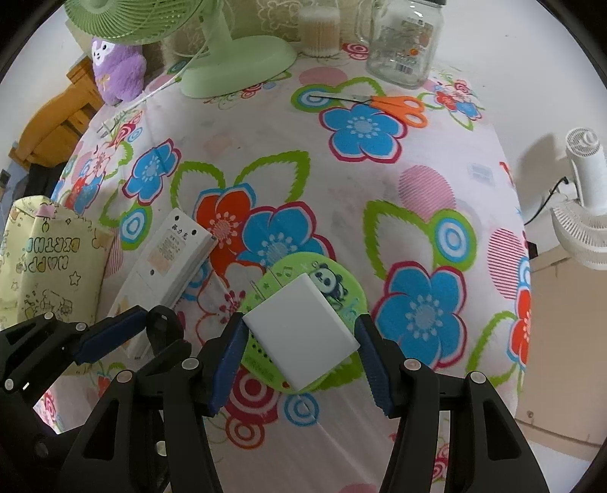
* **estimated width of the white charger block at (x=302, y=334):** 4 centimetres
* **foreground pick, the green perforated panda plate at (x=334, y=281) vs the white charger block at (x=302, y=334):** the white charger block
